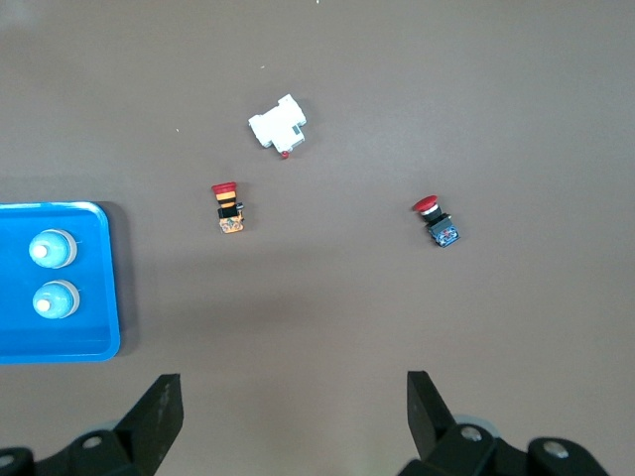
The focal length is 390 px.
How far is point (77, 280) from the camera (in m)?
0.64
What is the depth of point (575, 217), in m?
0.61
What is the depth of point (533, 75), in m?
0.59
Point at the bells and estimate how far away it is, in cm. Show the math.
Location: (53, 249)
Opposite edges: (53, 229), (53, 268)
Size in the image = 268 - 229 = 39 px
Real size ≈ 6.2 cm
Depth = focal length · real size / size in the image = 390 · 6.2 / 39 = 62.0 cm
